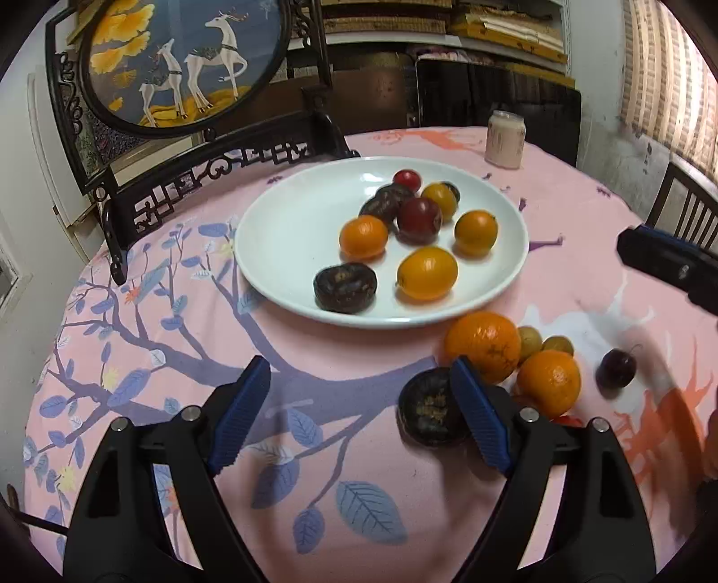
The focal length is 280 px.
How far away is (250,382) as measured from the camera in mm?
94

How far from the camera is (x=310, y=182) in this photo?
0.300m

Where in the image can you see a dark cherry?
(616,369)

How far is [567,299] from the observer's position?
18.4 centimetres

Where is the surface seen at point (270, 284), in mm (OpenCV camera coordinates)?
(-63, 0, 189)

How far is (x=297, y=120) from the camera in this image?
0.366 metres

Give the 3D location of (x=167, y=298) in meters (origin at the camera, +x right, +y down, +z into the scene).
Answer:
(-0.186, 0.014, 0.222)

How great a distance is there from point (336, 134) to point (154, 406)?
41.0cm

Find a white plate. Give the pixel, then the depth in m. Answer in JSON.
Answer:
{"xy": [287, 224], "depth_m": 0.265}

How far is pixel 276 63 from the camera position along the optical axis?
29.3 cm

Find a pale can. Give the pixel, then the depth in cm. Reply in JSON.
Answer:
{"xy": [505, 139], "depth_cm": 34.5}

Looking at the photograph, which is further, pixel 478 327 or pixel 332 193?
pixel 332 193

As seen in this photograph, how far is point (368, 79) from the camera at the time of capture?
34.05 inches

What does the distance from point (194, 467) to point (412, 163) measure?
1.127 ft

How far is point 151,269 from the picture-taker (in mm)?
259

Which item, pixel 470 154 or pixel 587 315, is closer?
pixel 587 315

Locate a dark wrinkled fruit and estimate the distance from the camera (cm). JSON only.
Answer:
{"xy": [429, 408], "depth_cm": 11.7}

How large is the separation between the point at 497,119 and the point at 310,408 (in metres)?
0.459

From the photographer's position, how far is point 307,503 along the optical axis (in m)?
0.106

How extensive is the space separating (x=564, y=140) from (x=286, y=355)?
72.40 inches

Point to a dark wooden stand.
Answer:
[180,63]
